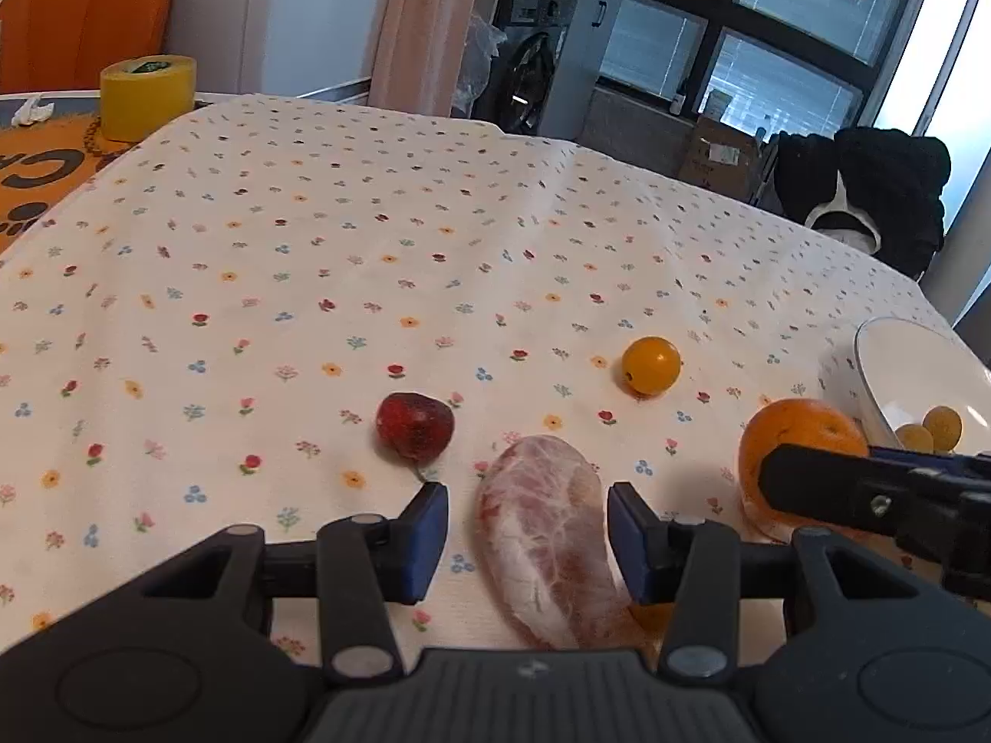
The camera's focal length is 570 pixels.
1. Pulled directly away from the camera, would the yellowish fruit near (649,361) lead the way ahead of the small orange near (794,420)?
yes
2. Sweeping your eyes across the image from right to left, which do you reach first, the peeled segment or the yellow tape roll?
the peeled segment
3. To slip past the small orange near (794,420) without contact, should the gripper travel along the right or left part of the frame?
left
4. When the peeled segment is pulled away from the small orange near (794,420), which side of the peeled segment goes first, left or right?
left
5. In OpenGL-style texture coordinates with v = 0 at the bottom of the image, which has the greater v, the yellowish fruit near (649,361) or the peeled segment?
the yellowish fruit
